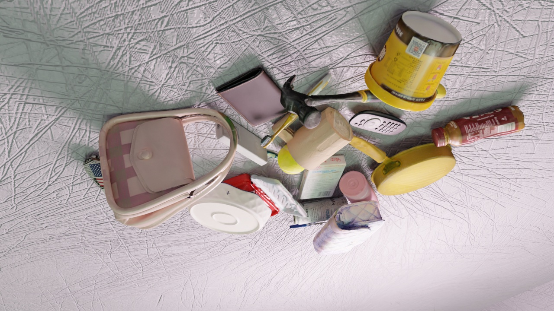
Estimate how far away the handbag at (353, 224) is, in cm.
99.1
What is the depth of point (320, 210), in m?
1.03
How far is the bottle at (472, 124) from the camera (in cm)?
84.0
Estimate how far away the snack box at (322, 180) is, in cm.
95.4
